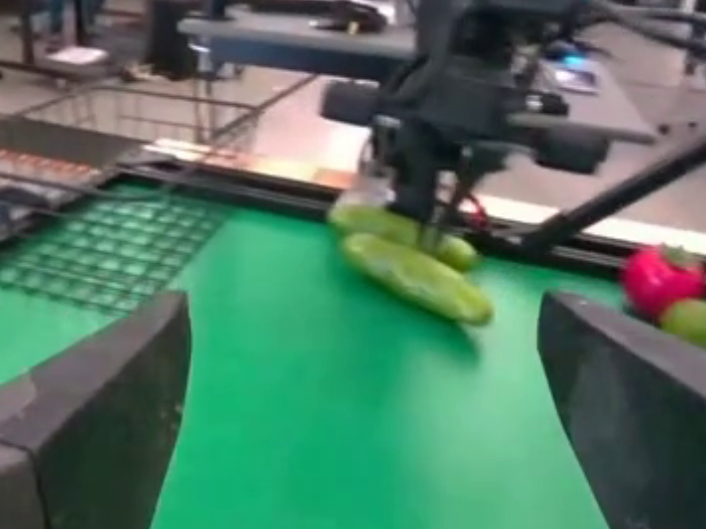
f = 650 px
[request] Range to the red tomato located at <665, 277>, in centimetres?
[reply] It's roughly 57.7 centimetres from the lens.
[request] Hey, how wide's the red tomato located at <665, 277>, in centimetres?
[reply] Probably around 6.8 centimetres.
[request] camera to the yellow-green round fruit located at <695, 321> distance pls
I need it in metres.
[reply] Roughly 0.542 metres.
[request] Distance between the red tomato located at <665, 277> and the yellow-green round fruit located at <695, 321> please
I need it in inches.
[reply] Straight line: 1.9 inches.
